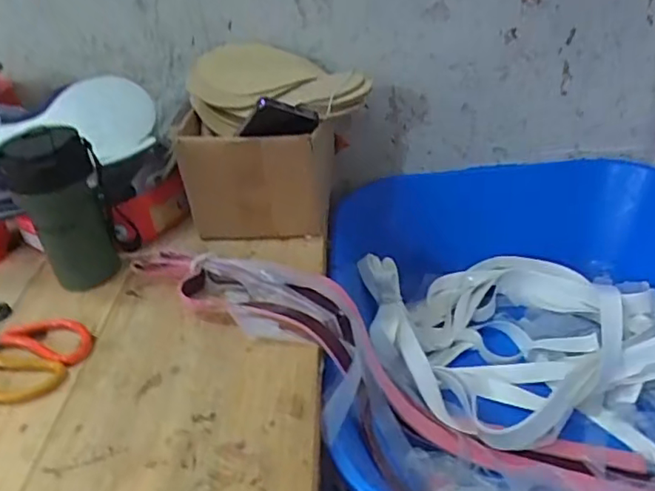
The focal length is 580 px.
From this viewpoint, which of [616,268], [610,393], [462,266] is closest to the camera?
[610,393]

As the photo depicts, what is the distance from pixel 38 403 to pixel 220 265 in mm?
223

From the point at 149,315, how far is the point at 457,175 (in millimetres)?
526

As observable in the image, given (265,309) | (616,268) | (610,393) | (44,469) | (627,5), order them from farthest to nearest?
1. (616,268)
2. (627,5)
3. (610,393)
4. (265,309)
5. (44,469)

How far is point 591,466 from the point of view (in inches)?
25.51

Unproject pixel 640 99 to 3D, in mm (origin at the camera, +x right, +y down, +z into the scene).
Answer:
(472, -221, 877)

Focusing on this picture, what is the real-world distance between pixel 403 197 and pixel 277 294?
1.354ft

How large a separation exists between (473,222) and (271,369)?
0.557m

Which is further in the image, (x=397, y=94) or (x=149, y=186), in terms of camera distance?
(x=397, y=94)

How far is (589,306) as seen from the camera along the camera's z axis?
2.717 feet

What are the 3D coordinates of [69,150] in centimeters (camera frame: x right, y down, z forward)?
(-27.6, -10.2, 62.3)

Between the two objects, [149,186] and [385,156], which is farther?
[385,156]

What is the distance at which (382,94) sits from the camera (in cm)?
89.7

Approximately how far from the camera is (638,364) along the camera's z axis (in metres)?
0.718

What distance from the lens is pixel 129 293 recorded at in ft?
2.240

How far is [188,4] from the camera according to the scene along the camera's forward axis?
0.804 metres

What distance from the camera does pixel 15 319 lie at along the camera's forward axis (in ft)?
2.140

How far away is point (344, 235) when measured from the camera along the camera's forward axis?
3.376 feet

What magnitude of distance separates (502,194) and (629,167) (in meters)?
0.199

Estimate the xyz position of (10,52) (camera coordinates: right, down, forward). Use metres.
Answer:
(-0.472, -0.288, 0.868)

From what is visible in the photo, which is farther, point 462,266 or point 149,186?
point 462,266

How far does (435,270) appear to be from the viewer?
1074mm

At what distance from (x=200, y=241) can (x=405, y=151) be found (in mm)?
379
